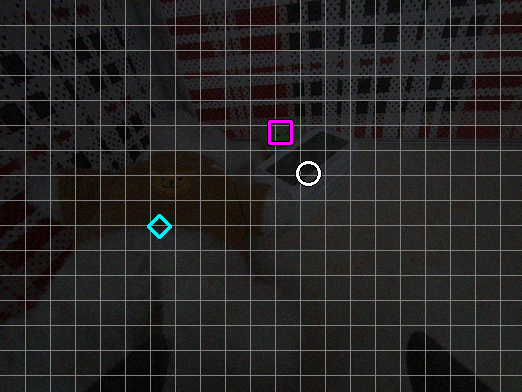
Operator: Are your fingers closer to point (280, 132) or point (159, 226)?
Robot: point (159, 226)
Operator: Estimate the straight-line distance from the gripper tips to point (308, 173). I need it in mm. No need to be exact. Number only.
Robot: 214
